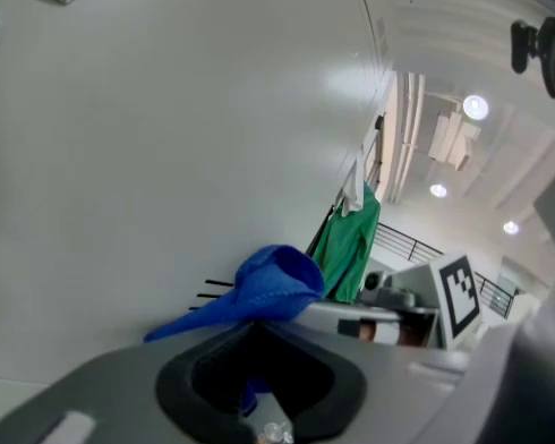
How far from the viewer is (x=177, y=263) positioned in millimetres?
74

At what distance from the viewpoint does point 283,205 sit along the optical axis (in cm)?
13.0

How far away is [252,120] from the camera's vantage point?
80 millimetres

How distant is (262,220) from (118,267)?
88mm

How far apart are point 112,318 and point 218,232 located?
0.072 meters

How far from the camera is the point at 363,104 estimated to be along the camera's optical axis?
0.188m

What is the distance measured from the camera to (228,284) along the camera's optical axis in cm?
11.4

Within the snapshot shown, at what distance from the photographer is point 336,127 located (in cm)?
15.3

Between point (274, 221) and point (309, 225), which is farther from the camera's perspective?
point (309, 225)

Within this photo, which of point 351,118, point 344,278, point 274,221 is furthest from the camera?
point 344,278

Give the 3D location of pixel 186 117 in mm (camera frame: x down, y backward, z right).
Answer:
(-42, -55, -34)

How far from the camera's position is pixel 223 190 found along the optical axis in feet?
0.271

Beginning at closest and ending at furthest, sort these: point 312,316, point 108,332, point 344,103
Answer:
point 108,332, point 312,316, point 344,103

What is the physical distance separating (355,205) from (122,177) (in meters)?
0.986

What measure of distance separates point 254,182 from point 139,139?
0.205 ft

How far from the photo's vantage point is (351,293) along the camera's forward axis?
0.851m

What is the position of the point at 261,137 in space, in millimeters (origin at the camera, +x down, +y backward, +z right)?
(-46, -88, -8)

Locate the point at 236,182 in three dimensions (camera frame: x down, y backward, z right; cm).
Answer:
(-2.1, -8.7, -2.1)

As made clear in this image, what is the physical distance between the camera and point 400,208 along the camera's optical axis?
5.533 metres

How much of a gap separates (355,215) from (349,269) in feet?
0.961

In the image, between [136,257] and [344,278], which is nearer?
[136,257]

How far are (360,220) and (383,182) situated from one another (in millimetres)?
5461

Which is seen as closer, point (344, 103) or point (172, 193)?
point (172, 193)
